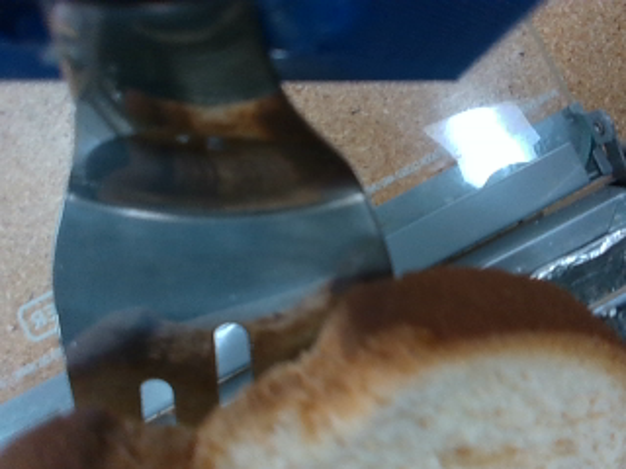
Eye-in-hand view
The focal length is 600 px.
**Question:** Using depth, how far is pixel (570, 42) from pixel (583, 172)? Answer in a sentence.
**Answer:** The vector from pixel (570, 42) to pixel (583, 172) has a length of 10 cm.

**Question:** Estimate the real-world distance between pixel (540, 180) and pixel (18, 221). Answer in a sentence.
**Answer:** The straight-line distance between pixel (540, 180) and pixel (18, 221) is 19 cm.

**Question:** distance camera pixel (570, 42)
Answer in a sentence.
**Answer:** From the viewpoint of this photo, pixel (570, 42) is 24 cm away.

